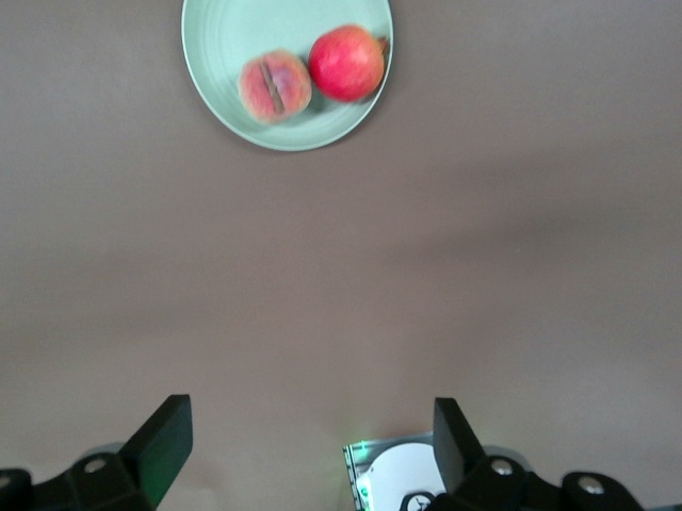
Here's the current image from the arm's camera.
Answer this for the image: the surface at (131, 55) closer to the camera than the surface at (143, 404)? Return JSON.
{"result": true}

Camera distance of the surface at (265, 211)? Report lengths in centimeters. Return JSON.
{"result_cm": 52.8}

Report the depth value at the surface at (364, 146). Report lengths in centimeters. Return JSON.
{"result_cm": 50.4}

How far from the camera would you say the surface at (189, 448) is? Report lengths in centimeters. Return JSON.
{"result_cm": 14.7}

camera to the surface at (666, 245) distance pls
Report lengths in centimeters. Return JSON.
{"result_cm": 56.4}

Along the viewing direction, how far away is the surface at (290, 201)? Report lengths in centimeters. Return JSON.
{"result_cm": 52.5}

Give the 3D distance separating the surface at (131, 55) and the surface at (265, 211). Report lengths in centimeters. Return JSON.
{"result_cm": 22.9}

